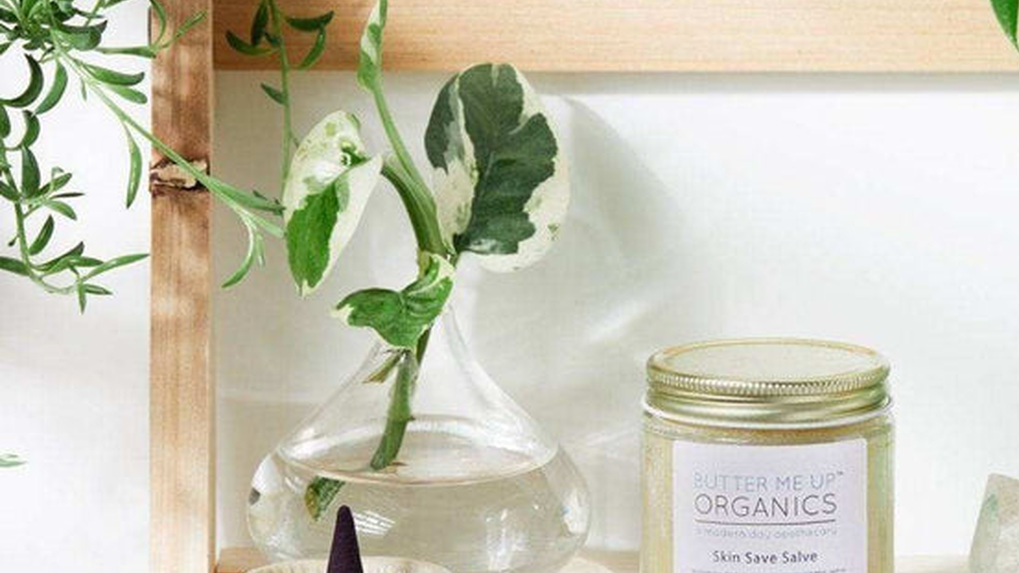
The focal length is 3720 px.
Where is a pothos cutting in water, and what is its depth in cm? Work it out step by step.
Location: (441, 201)
Edge pixels: (308, 511), (480, 65)
Size in pixels = sqrt((480 - 308)^2 + (511 - 65)^2) = 478 px
Physical size ≈ 11.3 cm
Depth = focal length * physical size / size in pixels = 3720 * 11.3 / 478 = 87.9 cm
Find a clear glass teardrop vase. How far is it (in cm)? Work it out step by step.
Location: (428, 474)
Edge pixels: (277, 448), (586, 505)
Size in pixels = sqrt((586 - 277)^2 + (505 - 448)^2) = 314 px
Physical size ≈ 7.4 cm
Depth = focal length * physical size / size in pixels = 3720 * 7.4 / 314 = 87.7 cm
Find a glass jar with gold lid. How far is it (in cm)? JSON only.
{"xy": [765, 507], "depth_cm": 81.7}
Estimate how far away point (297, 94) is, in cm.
91.1
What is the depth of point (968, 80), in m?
0.916
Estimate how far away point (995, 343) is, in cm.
93.0
